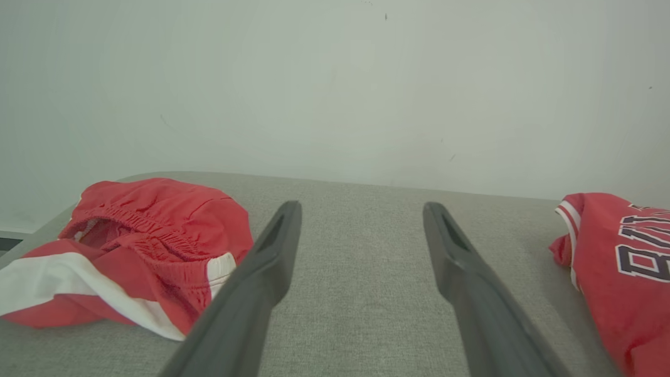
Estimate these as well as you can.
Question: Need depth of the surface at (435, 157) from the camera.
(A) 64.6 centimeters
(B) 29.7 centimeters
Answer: A

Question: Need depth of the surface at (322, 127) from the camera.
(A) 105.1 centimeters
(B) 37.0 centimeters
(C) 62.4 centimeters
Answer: C

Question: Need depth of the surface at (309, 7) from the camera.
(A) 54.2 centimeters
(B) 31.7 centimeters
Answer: A

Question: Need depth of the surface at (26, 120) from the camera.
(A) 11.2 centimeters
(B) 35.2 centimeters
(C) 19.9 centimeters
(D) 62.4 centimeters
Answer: D

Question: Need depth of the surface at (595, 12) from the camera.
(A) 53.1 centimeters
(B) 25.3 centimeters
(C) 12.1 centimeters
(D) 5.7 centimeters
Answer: A

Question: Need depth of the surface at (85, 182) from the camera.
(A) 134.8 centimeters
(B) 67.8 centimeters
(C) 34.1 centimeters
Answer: B

